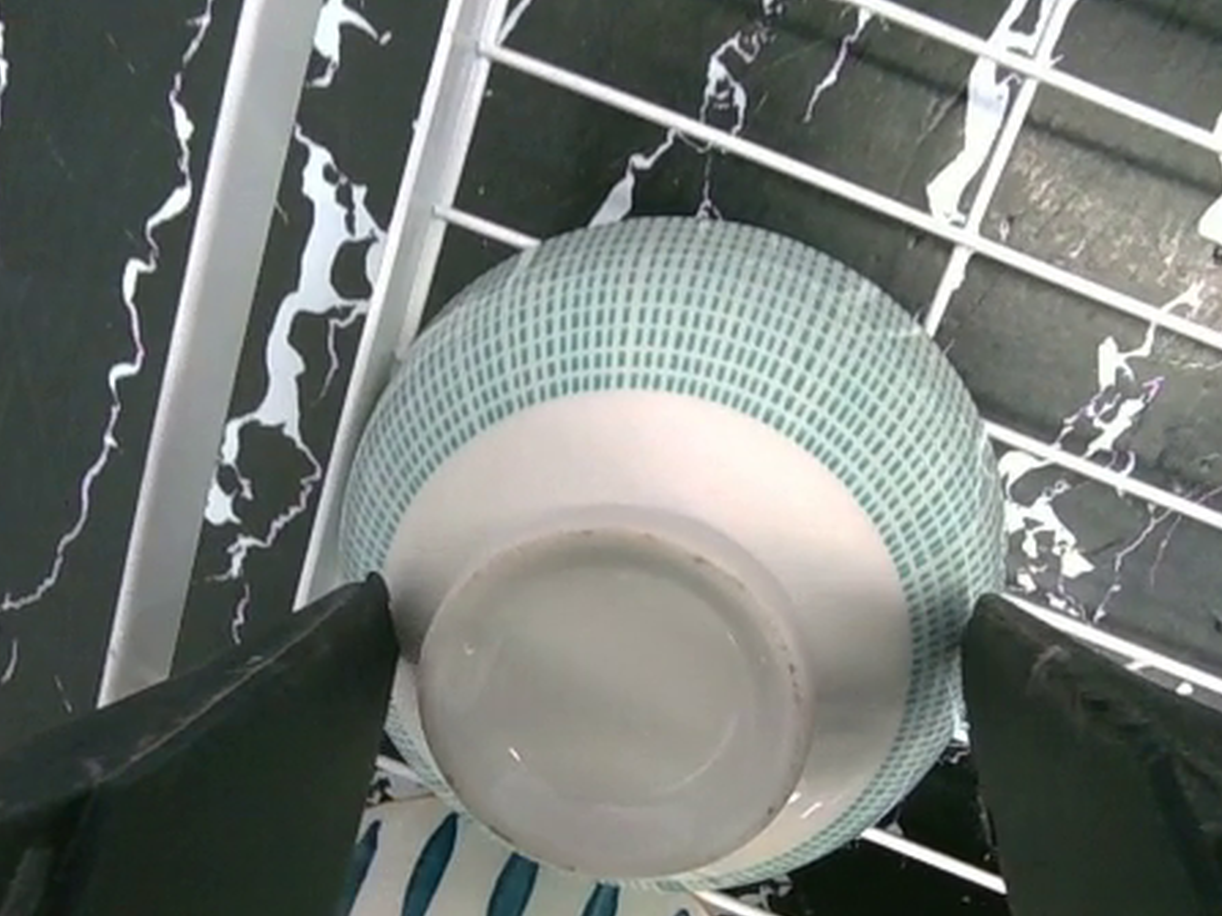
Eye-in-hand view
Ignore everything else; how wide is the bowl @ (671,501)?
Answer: 8.7 cm.
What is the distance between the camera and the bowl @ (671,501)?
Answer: 12.8 cm.
